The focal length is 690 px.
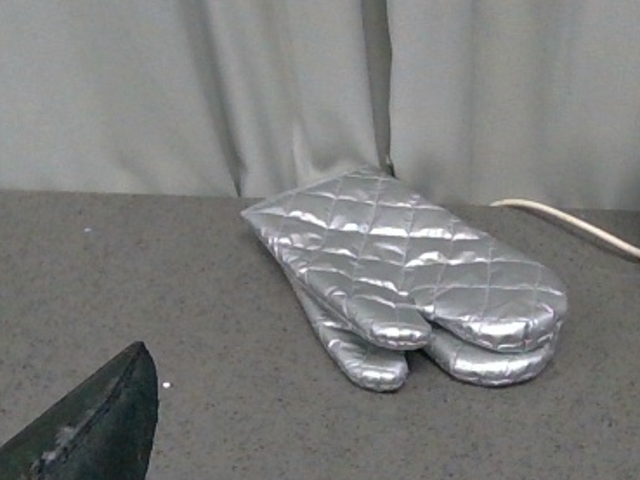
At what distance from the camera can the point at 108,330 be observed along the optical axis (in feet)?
1.745

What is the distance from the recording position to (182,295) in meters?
0.567

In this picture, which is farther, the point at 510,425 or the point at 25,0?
the point at 25,0

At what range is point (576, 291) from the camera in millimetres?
562

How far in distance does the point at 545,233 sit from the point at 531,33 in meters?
0.182

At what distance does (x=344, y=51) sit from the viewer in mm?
599

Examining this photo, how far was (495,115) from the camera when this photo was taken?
0.632m

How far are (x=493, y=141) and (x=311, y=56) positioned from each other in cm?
18.9

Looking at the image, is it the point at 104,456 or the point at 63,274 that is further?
the point at 63,274

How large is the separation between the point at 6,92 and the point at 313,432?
44.3cm

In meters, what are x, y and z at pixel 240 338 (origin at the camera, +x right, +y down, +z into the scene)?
(-0.058, 0.073, 0.522)

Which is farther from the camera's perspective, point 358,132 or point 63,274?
point 358,132

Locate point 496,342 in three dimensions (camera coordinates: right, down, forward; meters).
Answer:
(0.120, 0.069, 0.462)

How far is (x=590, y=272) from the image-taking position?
582 mm

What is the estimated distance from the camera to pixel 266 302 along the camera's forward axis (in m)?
0.560

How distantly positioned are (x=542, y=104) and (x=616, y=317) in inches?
8.27

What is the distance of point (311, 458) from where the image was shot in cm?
42.7

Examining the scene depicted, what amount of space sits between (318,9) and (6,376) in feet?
1.211

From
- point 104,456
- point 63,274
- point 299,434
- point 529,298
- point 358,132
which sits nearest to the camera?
point 104,456

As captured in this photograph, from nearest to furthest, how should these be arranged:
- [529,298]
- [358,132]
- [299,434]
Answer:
[299,434] → [529,298] → [358,132]

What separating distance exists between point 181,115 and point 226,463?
350mm

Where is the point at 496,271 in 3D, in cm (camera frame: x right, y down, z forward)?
(13.3, 2.3, 51.4)

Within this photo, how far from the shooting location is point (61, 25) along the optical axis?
619 mm
